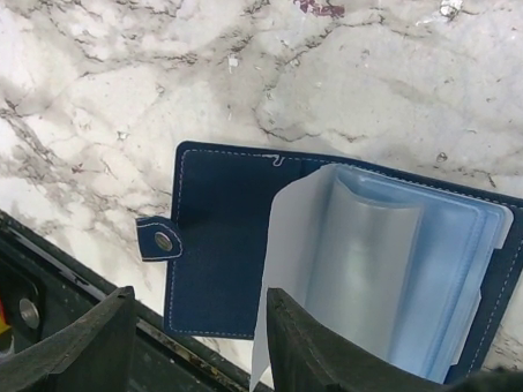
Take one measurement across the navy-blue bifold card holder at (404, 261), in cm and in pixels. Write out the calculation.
Real size ≈ 15.7 cm
Edge pixels: (139, 247), (515, 284)
Size in pixels = √((515 − 139)² + (284 − 247)²) = 378 px
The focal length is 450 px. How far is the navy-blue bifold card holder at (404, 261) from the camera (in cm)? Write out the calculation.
Distance = focal length × real size ÷ size in pixels = 450 × 15.7 ÷ 378 = 18.7 cm
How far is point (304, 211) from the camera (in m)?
0.185
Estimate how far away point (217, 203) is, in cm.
20.8
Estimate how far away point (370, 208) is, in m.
0.180
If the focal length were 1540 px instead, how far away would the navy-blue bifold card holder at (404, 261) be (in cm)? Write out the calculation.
Distance = focal length × real size ÷ size in pixels = 1540 × 15.7 ÷ 378 = 64.0 cm
